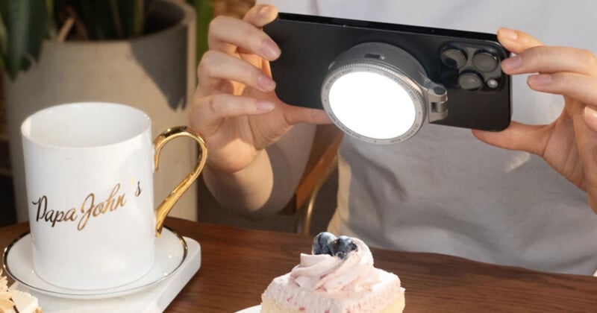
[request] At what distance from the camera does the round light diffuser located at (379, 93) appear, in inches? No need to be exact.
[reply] 30 inches
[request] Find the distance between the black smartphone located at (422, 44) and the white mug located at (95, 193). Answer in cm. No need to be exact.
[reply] 21 centimeters
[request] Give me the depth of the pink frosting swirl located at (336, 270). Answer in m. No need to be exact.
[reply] 0.73 meters
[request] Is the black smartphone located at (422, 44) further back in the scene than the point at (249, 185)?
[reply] no
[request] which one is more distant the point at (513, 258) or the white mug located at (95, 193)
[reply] the point at (513, 258)
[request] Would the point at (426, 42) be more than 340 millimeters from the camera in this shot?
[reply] yes
